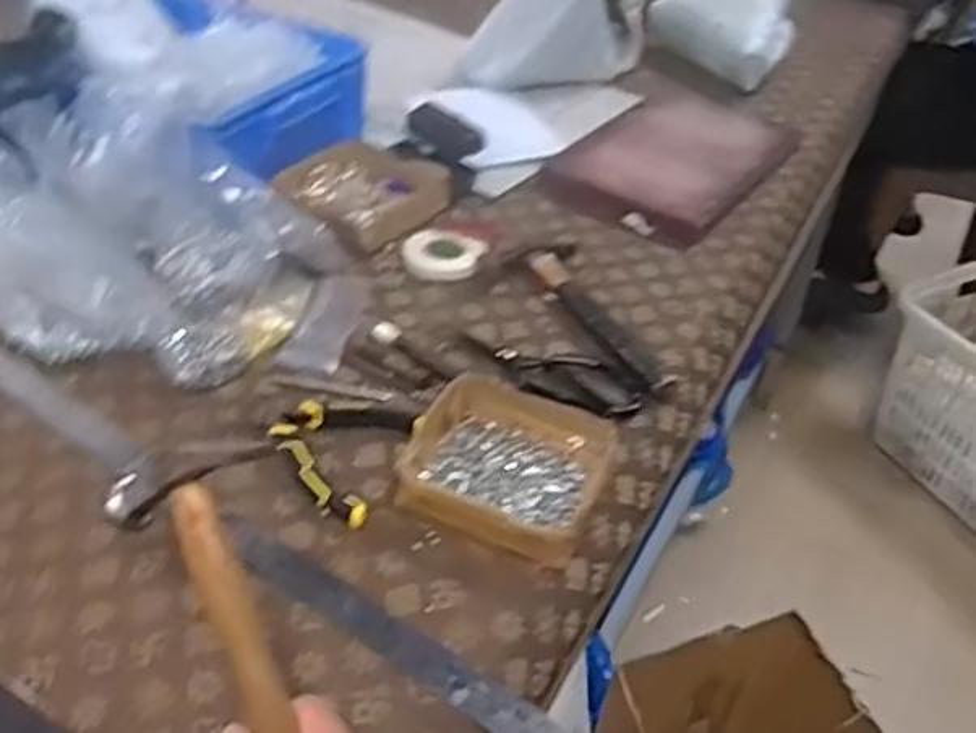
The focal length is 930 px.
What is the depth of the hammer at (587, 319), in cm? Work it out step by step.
Edges: (528, 246), (674, 382)
Real span across the line of sight ≈ 18.5 cm
Span in pixels = √((674 - 528)² + (382 - 246)²) = 200 px
Distance from the camera = focal length · real span / span in pixels = 930 · 18.5 / 200 = 86.0 cm
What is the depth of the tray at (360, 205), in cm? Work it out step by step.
Edges: (272, 186), (450, 186)
Real span across the line of sight ≈ 19.0 cm
Span in pixels = 450 - 272 = 178 px
Distance from the camera = focal length · real span / span in pixels = 930 · 19.0 / 178 = 99.3 cm
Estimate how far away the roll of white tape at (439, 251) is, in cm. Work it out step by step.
Edges: (403, 243), (486, 253)
Real span across the line of sight ≈ 8.5 cm
Span in pixels = √((486 - 403)² + (253 - 243)²) = 84 px
Distance from the camera = focal length · real span / span in pixels = 930 · 8.5 / 84 = 94.1 cm
